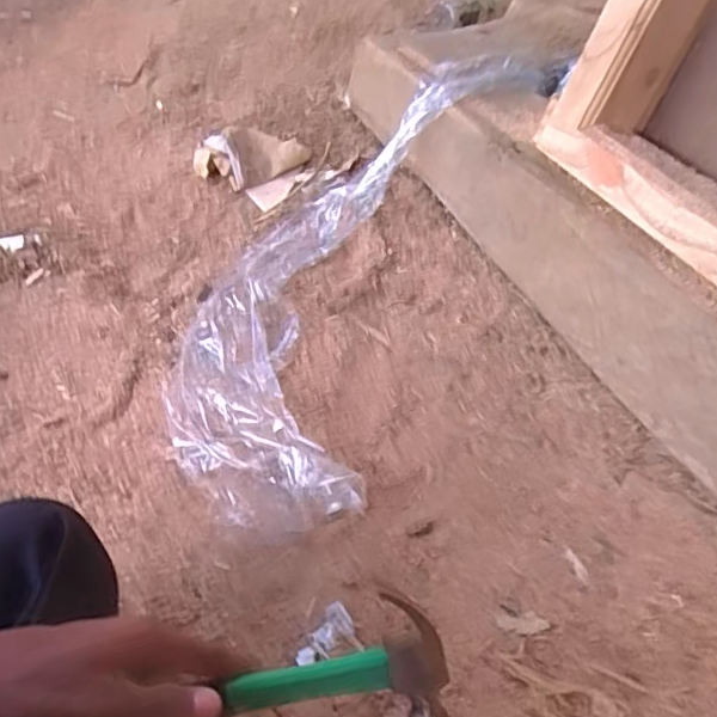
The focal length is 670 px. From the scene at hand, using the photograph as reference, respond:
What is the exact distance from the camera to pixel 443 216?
96.4cm

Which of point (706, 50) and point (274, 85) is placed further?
point (274, 85)

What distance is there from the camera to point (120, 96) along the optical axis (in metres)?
1.207

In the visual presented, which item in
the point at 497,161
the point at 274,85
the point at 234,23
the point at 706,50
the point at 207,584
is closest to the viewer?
the point at 207,584

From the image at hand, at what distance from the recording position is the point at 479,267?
2.893 feet

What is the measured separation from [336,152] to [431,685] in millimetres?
862

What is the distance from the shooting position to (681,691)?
0.561m

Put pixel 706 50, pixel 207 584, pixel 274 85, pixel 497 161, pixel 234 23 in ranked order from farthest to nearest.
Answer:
1. pixel 234 23
2. pixel 274 85
3. pixel 497 161
4. pixel 706 50
5. pixel 207 584

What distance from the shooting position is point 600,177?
706mm

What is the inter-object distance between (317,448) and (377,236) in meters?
0.376

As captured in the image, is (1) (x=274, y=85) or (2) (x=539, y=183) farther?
(1) (x=274, y=85)

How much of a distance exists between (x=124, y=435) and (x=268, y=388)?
0.169 metres

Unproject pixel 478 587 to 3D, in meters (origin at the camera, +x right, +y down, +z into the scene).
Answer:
(0.113, 0.215, 0.631)

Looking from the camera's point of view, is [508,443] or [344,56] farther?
[344,56]

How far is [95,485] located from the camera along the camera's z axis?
0.708 metres

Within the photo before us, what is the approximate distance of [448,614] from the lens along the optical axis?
61.6cm

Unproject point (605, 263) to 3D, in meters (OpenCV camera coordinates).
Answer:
(0.261, -0.100, 0.709)

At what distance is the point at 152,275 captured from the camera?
36.02 inches

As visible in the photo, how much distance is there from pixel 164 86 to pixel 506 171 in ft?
2.413

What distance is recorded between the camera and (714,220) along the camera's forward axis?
0.617 m

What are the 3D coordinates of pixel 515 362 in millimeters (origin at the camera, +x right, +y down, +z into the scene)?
(185, 5, 791)

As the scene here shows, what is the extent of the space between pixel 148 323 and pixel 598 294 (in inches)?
21.25

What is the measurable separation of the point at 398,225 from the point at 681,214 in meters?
0.413
